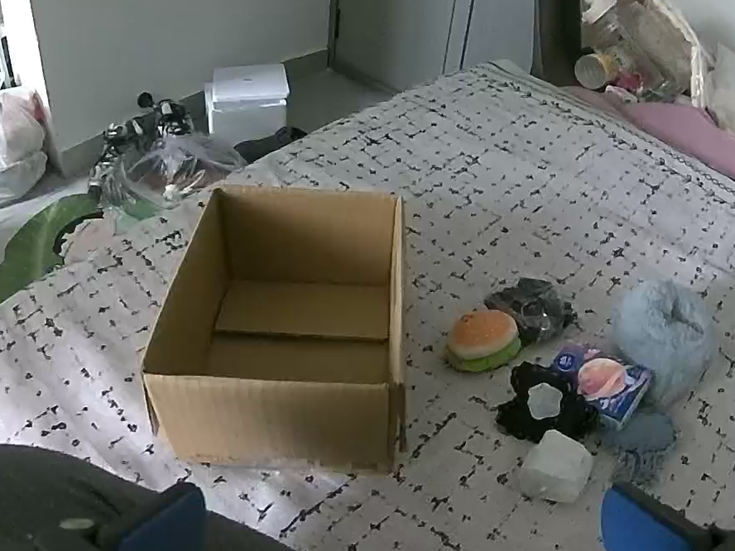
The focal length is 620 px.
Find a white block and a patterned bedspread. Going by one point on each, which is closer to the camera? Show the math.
White block: at (555, 468), depth ≈ 38.7 cm
Patterned bedspread: at (578, 187), depth ≈ 66.1 cm
Depths: 38.7 < 66.1
Closer: white block
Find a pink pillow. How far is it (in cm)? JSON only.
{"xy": [703, 137], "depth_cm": 79.0}
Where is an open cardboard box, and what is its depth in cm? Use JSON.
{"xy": [281, 328], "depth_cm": 48.3}
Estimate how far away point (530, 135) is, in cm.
72.1
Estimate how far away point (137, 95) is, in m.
1.373
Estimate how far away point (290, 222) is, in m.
0.481
